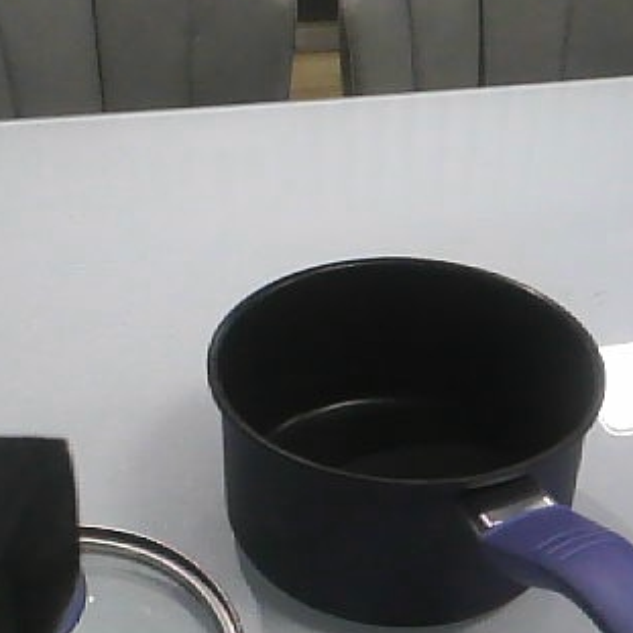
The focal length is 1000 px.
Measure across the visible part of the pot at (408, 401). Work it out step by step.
Real size ≈ 14.7 cm
Opposite edges: (442, 624), (563, 311)
Apparent size = sqrt((563 - 442)^2 + (624 - 311)^2) = 336 px
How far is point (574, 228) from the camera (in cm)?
72.8
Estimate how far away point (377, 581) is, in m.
0.391
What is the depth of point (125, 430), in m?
0.515
